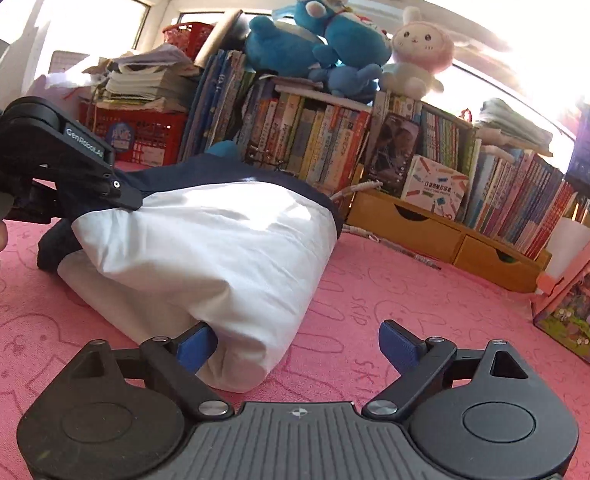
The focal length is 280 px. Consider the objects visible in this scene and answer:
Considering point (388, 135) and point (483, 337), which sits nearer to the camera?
point (483, 337)

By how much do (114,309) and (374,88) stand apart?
23.97 inches

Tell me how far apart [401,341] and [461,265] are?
19.74 inches

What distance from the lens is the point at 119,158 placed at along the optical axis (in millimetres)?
578

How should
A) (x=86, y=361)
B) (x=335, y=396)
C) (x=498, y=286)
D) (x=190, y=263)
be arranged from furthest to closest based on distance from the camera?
(x=498, y=286) > (x=335, y=396) > (x=190, y=263) > (x=86, y=361)

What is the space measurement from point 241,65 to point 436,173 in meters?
0.439

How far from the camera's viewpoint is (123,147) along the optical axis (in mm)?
570

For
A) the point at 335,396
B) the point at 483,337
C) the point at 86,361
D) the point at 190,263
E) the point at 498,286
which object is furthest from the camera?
the point at 498,286

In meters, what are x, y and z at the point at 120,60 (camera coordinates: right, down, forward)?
(-0.416, -0.435, 0.496)

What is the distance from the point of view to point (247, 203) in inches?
8.90

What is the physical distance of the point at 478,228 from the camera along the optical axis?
51.2cm

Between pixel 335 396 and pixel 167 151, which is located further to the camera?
pixel 167 151

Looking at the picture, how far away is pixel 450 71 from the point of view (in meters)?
0.566

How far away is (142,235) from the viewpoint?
0.155m

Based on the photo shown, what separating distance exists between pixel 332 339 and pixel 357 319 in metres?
0.050

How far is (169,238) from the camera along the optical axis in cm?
15.7

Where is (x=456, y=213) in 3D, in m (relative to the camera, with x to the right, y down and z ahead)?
(0.315, -0.055, 0.500)

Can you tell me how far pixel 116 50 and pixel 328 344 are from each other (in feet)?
3.161

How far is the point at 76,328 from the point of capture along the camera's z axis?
5.77 inches

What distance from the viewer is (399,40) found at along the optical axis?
0.516 meters

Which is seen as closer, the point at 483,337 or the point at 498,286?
the point at 483,337

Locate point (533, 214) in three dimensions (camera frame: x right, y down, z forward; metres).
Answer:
(0.538, -0.067, 0.486)

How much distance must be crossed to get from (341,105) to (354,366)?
18.77 inches
